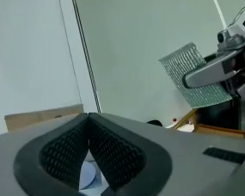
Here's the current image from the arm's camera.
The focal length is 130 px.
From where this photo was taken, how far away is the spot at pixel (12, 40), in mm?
647 mm
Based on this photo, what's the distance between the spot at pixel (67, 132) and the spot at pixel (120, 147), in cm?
3.5 cm
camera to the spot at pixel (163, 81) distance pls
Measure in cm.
123.9 cm
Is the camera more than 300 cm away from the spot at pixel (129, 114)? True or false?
false
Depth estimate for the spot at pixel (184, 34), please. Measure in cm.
120.5 cm
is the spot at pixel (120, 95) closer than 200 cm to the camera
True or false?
true
